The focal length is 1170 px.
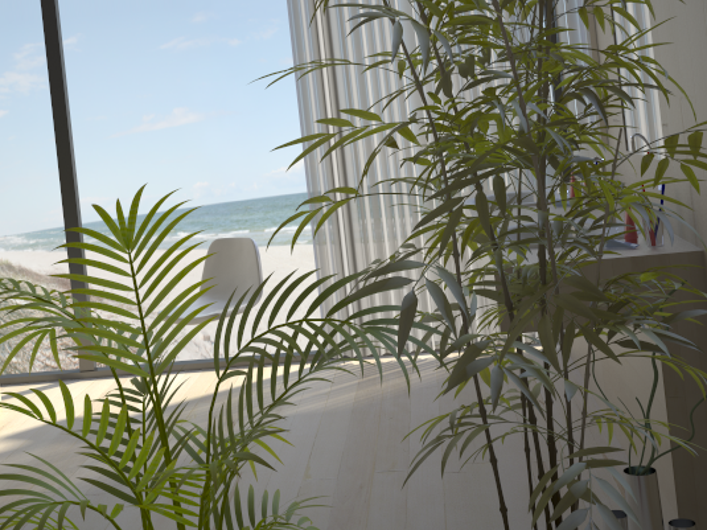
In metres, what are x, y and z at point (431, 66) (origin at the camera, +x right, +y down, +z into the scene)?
(0.37, -0.94, 5.51)

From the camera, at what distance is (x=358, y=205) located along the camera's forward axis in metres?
5.70

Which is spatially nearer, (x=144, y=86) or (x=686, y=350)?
(x=686, y=350)

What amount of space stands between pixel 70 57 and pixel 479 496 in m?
12.9

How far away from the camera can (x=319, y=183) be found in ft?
18.5

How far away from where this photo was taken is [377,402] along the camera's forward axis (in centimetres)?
500

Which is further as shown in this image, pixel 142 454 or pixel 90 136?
pixel 90 136

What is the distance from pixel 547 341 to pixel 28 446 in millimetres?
3535

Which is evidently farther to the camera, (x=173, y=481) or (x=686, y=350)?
(x=686, y=350)

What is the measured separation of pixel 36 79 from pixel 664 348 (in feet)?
47.8

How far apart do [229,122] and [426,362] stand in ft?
35.4

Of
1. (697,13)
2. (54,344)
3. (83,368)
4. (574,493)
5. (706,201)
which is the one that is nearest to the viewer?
(574,493)

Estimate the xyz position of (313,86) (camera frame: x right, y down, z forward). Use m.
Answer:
(-0.19, -0.86, 5.62)

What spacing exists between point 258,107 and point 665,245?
42.7 feet

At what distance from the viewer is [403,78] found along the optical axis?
553 centimetres

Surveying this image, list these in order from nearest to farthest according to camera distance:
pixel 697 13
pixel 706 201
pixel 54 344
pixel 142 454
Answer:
pixel 142 454 → pixel 54 344 → pixel 697 13 → pixel 706 201

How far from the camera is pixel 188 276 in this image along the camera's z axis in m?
16.2

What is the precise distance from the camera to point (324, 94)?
5.56m

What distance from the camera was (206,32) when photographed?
15791 millimetres

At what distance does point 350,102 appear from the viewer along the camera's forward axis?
558 centimetres

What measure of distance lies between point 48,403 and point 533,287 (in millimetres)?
879

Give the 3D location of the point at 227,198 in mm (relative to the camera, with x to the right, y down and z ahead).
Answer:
(-1730, -904, 16101)

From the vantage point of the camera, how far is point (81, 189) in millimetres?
15741
